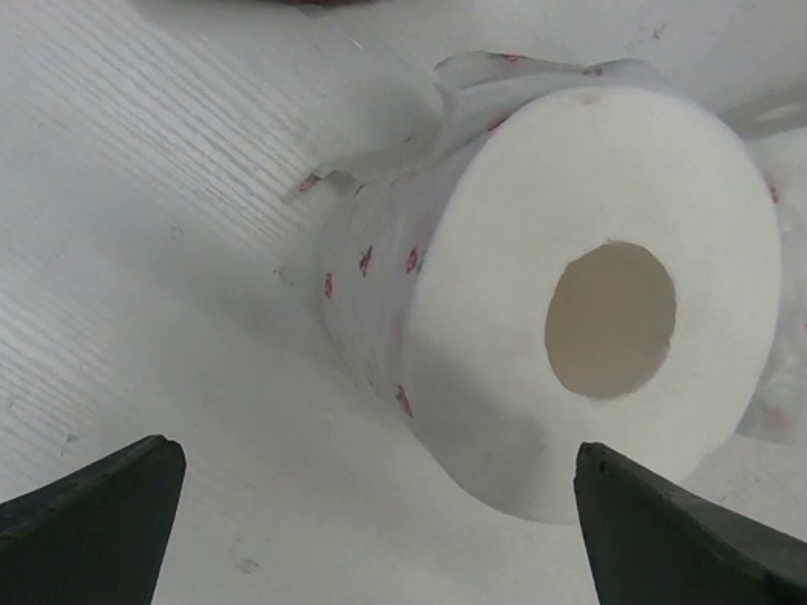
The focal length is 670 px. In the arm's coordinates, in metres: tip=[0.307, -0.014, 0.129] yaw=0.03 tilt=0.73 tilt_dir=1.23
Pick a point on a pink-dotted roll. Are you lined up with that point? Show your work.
Pink-dotted roll: pixel (551, 307)
Where the gripper would land if lowered vertically: (290, 360)
Offset right in the picture ≈ 0.048 m
Offset up in the picture ≈ 0.031 m
Picture right, in the arm's axes = (cos(yaw), sin(yaw)) = (cos(0.03), sin(0.03)) = (1.000, 0.030)
Picture up, in the arm's axes = (-sin(yaw), cos(yaw)) = (-0.030, 1.000)
Move = offset right × picture right + offset up × picture up = 0.048 × (1.000, 0.030) + 0.031 × (-0.030, 1.000) = (0.047, 0.032) m
Target = tip + move = (0.307, -0.014) + (0.047, 0.032) = (0.354, 0.018) m
Distance to move = √(0.047² + 0.032²) = 0.057 m
Lined up (within 0.02 m)? 0.057 ≥ 0.02, so no
